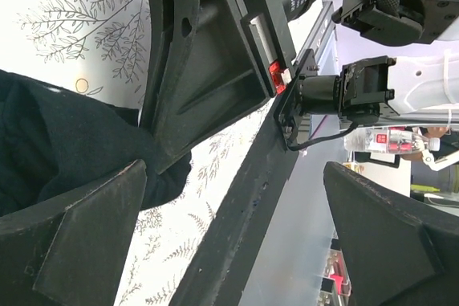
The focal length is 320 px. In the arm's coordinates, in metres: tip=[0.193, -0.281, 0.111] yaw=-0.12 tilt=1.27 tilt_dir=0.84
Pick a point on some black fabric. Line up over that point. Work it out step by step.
Black fabric: at (54, 139)
Where the gripper would land: (157, 163)
Gap right in the picture: about -0.054 m
Gap up in the picture: about 0.014 m
Picture right, in the arm's axes = (cos(yaw), sin(yaw)) = (cos(-0.12), sin(-0.12)) = (0.993, -0.120)
Picture up, in the arm's axes = (-sin(yaw), cos(yaw)) = (0.120, 0.993)
Move = gap right * picture right + gap up * picture up = -0.054 * (0.993, -0.120) + 0.014 * (0.120, 0.993) = (-0.052, 0.020) m
New position = tip + move = (0.193, -0.281) + (-0.052, 0.020) = (0.141, -0.261) m
Distance to move = sqrt((-0.052)^2 + 0.020^2) = 0.056 m
Lined up before the move (within 0.02 m)? 0.056 >= 0.02, so no
